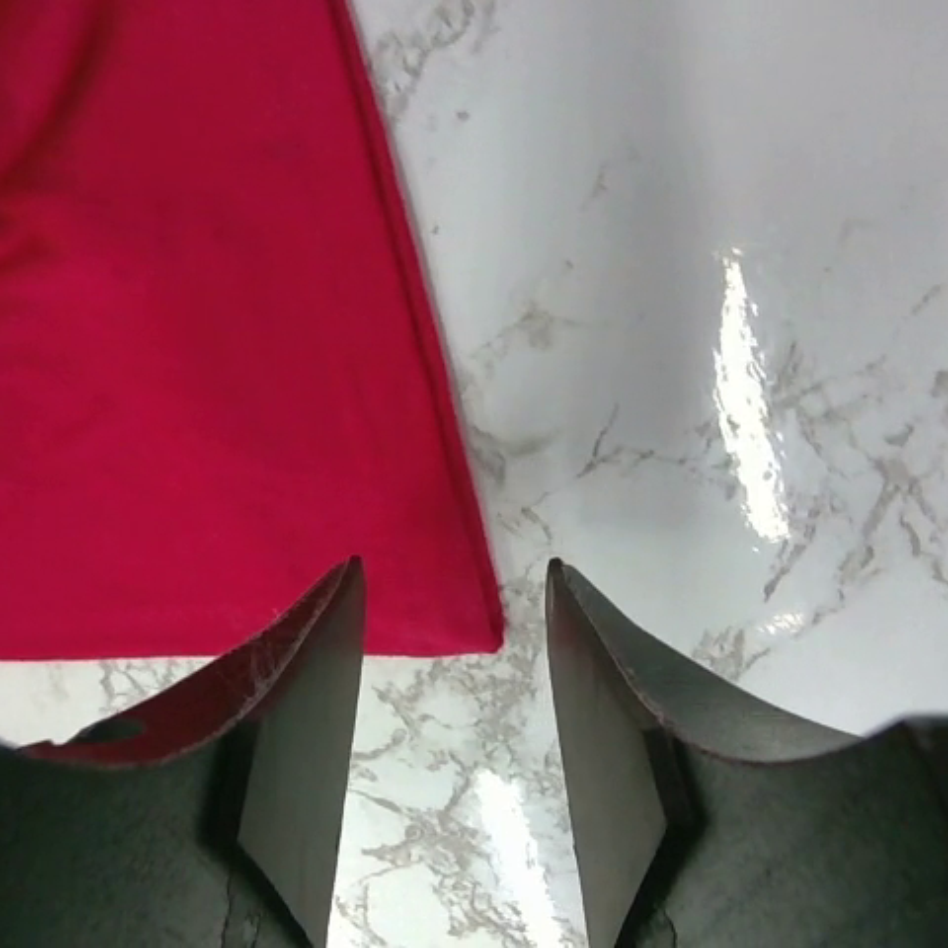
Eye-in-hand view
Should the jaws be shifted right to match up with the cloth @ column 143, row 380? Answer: No
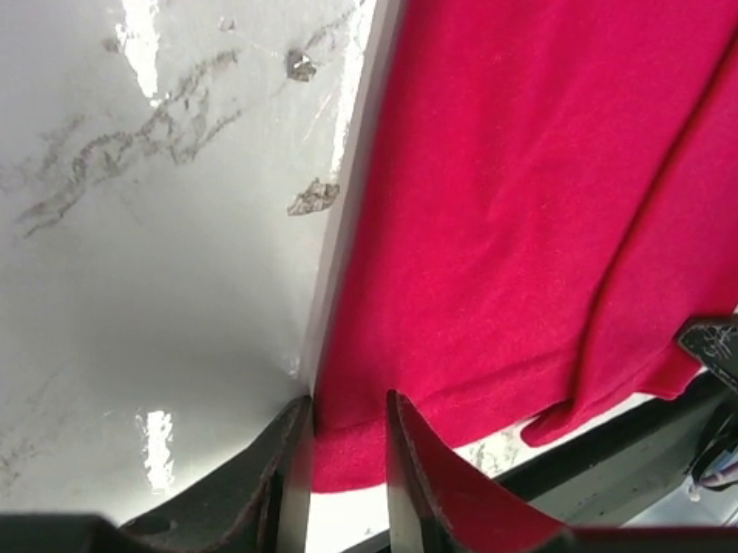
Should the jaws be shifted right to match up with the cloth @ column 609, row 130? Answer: Yes
